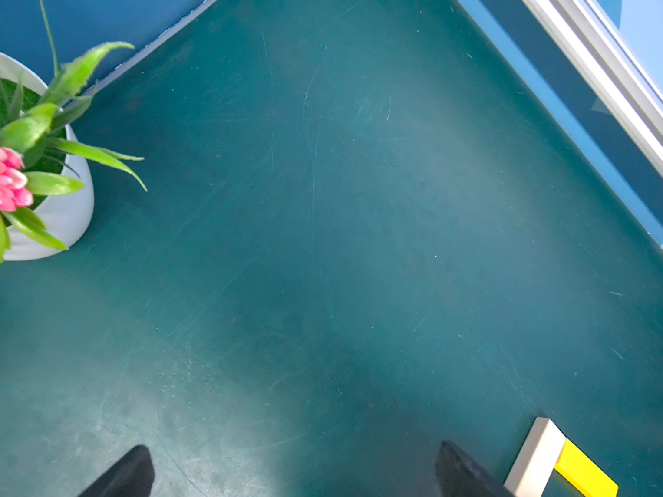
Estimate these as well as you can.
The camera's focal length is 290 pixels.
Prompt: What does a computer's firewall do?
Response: A firewall monitors network traffic and blocks connections that its rules don't allow.

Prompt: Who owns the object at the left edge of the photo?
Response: I can't tell who owns it from a photo.

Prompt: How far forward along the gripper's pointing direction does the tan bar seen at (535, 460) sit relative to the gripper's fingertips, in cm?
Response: 11 cm

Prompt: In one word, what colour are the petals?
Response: Pink.

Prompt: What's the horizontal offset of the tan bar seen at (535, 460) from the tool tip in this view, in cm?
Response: right: 23 cm

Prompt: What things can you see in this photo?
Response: A potted flowering plant, two joined or touching blocks, a scratched flat surface and gripper fingertips.

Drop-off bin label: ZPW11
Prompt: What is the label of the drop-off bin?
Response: The drop-off bin label is ZPW11.

